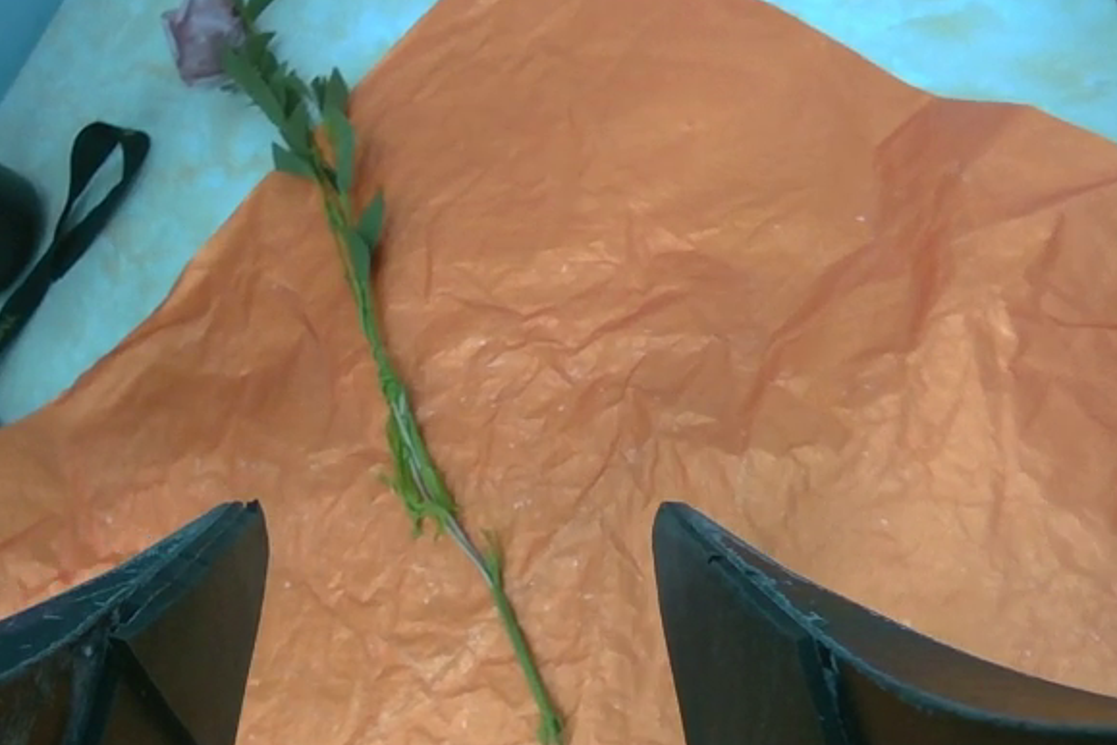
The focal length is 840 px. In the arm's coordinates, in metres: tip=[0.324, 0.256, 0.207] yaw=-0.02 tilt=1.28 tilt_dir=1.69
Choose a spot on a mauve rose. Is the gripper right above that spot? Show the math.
Mauve rose: at (205, 24)
Where the gripper would land: (667, 633)
Error right in the picture ≈ -0.228 m
Error up in the picture ≈ 0.347 m
Picture right, in the arm's axes = (cos(yaw), sin(yaw)) = (cos(-0.02), sin(-0.02)) = (1.000, -0.020)
Picture up, in the arm's axes = (-sin(yaw), cos(yaw)) = (0.020, 1.000)
Move = error right × picture right + error up × picture up = -0.228 × (1.000, -0.020) + 0.347 × (0.020, 1.000) = (-0.221, 0.352) m
New position = tip + move = (0.324, 0.256) + (-0.221, 0.352) = (0.103, 0.608) m
Distance to move = √((-0.221)² + 0.352²) = 0.416 m
Lined up (within 0.02 m)? 0.416 ≥ 0.02, so no
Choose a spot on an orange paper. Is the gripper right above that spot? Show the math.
Orange paper: at (801, 298)
Where the gripper would land: (667, 633)
Error right in the picture ≈ 0.065 m
Error up in the picture ≈ 0.123 m
Picture right, in the arm's axes = (cos(yaw), sin(yaw)) = (cos(-0.02), sin(-0.02)) = (1.000, -0.020)
Picture up, in the arm's axes = (-sin(yaw), cos(yaw)) = (0.020, 1.000)
Move = error right × picture right + error up × picture up = 0.065 × (1.000, -0.020) + 0.123 × (0.020, 1.000) = (0.067, 0.122) m
New position = tip + move = (0.324, 0.256) + (0.067, 0.122) = (0.391, 0.378) m
Distance to move = √(0.067² + 0.122²) = 0.139 m
Lined up (within 0.02 m)? 0.139 ≥ 0.02, so no
